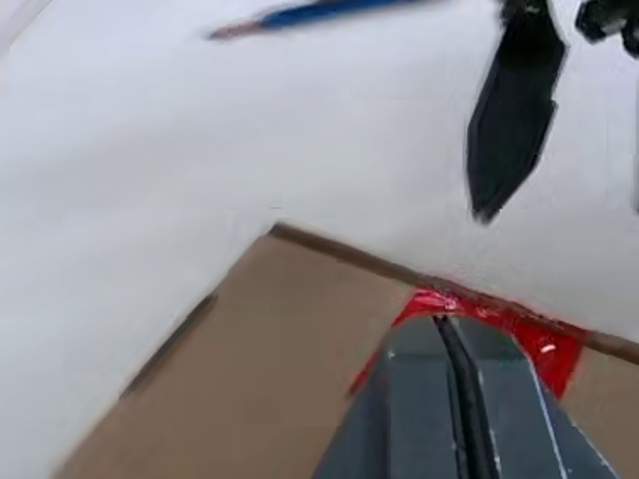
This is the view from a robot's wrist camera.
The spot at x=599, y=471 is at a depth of 6.1cm.
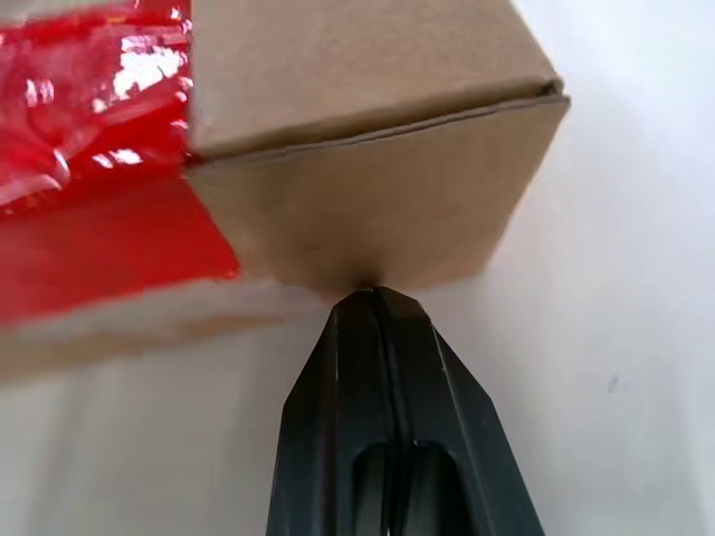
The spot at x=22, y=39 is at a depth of 8.2cm.
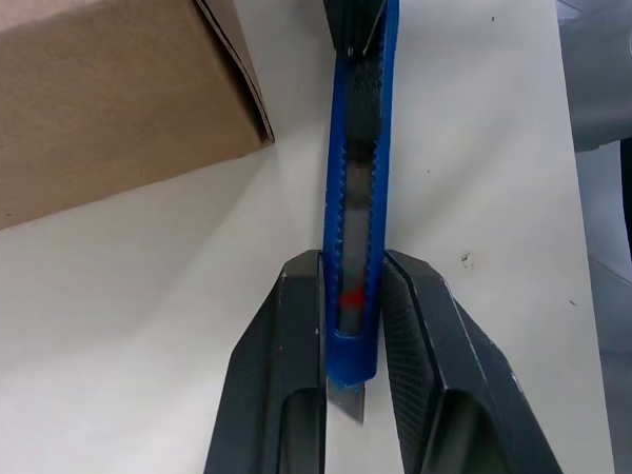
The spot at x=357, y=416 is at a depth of 9.6cm.
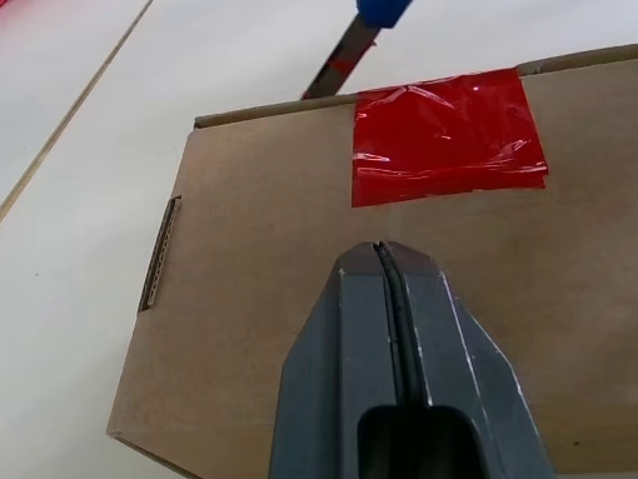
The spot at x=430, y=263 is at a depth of 8.5cm.
